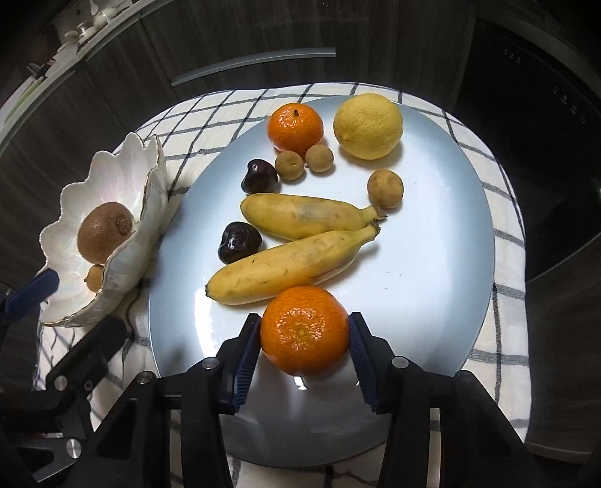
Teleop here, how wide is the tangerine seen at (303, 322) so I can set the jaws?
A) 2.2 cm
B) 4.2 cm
B) 4.2 cm
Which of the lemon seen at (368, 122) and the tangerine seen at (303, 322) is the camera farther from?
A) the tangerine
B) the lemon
B) the lemon
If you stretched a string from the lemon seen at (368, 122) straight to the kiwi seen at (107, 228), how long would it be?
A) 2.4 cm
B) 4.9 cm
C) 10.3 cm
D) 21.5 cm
D) 21.5 cm
